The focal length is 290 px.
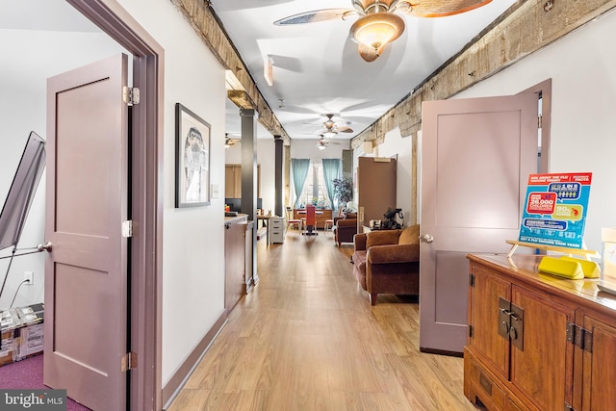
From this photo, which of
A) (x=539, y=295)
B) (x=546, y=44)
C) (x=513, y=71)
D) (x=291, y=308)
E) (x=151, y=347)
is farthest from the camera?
(x=291, y=308)

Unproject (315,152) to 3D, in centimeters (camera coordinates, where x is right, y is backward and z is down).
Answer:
(24, -972, -178)

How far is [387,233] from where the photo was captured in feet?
13.8

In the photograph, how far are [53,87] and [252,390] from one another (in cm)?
236

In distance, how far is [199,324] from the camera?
2311mm

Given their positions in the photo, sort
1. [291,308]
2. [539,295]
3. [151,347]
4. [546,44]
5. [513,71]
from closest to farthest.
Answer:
[539,295] < [151,347] < [546,44] < [513,71] < [291,308]

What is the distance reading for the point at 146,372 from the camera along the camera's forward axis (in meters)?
1.63

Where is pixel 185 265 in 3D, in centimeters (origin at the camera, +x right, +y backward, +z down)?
(-87, -205, 42)

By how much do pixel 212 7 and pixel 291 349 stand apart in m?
2.90

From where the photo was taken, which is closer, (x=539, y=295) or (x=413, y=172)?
(x=539, y=295)

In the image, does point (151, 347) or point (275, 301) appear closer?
point (151, 347)

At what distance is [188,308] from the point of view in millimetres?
2096

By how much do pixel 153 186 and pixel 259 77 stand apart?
110 inches

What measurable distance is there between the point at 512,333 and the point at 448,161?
1344 millimetres

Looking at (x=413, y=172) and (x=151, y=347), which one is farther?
(x=413, y=172)

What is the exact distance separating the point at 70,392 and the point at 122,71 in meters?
1.95

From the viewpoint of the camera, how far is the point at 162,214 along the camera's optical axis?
5.58 ft

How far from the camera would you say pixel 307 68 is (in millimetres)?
3635

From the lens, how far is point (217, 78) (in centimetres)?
268

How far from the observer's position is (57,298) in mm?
1828

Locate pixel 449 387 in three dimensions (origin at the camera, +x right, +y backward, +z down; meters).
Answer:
(0.96, -1.95, 1.23)

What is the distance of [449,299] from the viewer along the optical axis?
238 cm

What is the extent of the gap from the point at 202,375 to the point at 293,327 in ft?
3.15
